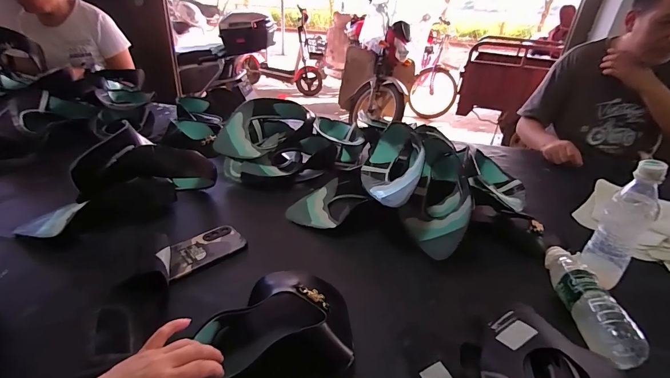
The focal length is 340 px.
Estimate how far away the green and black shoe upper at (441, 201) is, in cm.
68.5
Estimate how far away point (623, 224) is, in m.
0.547
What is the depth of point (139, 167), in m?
0.643
